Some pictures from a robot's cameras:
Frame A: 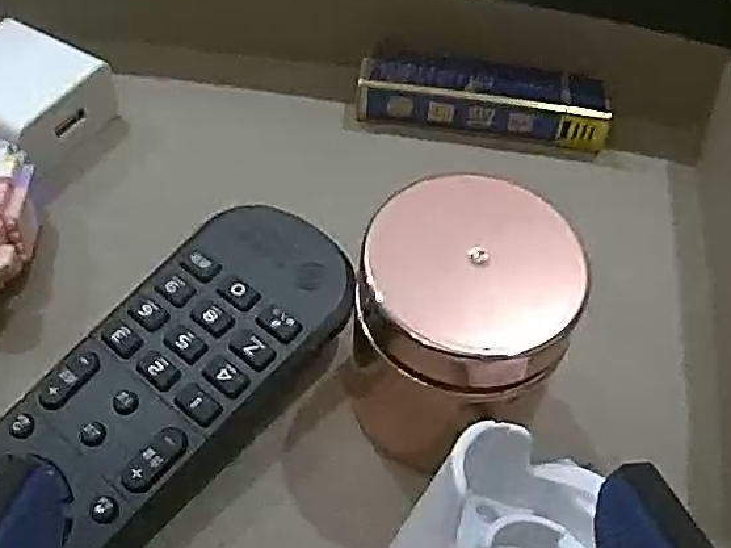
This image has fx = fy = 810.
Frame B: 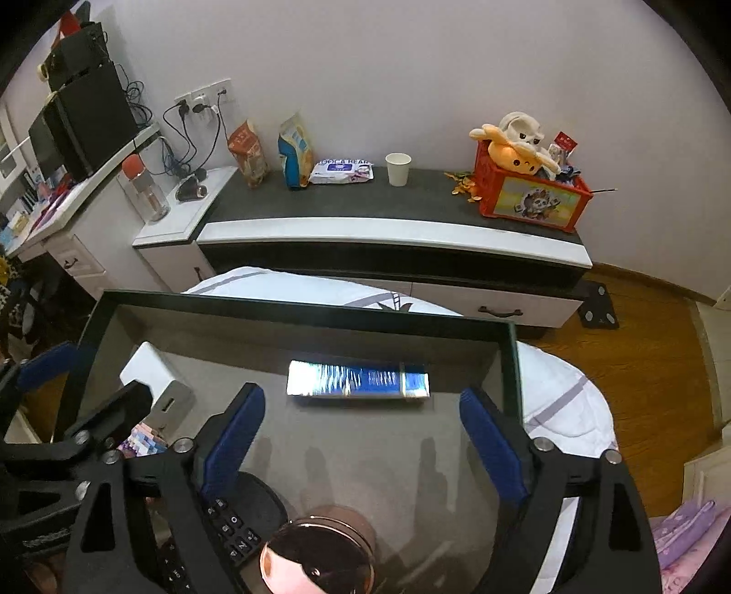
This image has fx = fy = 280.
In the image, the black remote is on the left.
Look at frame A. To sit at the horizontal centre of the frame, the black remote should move right.
